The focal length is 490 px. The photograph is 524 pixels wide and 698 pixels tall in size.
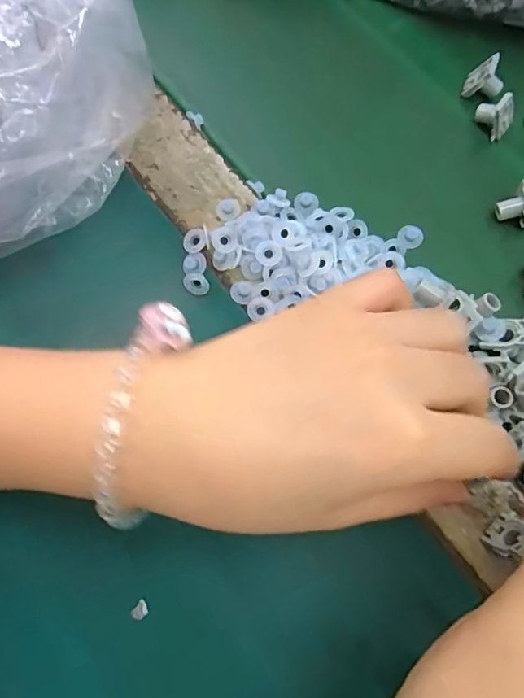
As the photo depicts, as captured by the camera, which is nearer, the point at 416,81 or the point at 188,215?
the point at 188,215

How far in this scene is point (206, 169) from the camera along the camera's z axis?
0.275m

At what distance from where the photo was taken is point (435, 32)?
12.50 inches

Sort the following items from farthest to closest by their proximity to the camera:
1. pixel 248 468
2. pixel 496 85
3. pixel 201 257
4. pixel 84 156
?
pixel 496 85 → pixel 201 257 → pixel 84 156 → pixel 248 468

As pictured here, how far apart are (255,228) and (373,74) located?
15.6 cm

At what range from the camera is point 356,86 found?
0.324 metres

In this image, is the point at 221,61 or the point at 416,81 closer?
the point at 416,81

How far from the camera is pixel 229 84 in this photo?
13.79 inches

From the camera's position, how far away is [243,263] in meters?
0.253

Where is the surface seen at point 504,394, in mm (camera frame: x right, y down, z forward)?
(114, 21, 229)

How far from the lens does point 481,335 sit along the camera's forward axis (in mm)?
238

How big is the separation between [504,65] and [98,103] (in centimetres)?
23.0

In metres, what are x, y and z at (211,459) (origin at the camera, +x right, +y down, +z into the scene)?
(-0.015, 0.032, 0.144)

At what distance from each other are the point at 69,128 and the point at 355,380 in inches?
6.83

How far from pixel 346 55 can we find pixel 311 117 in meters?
0.043

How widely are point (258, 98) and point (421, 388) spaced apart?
0.935 feet

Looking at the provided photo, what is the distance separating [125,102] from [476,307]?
19.7 cm

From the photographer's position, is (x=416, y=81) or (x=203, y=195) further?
(x=416, y=81)

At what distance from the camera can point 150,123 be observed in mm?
285

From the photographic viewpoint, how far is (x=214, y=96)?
1.161 ft

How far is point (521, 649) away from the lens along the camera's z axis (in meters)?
0.132

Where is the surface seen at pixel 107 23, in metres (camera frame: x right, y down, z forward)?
(-0.068, -0.143, 0.215)

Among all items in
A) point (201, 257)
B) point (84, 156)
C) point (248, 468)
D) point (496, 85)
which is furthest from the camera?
point (496, 85)
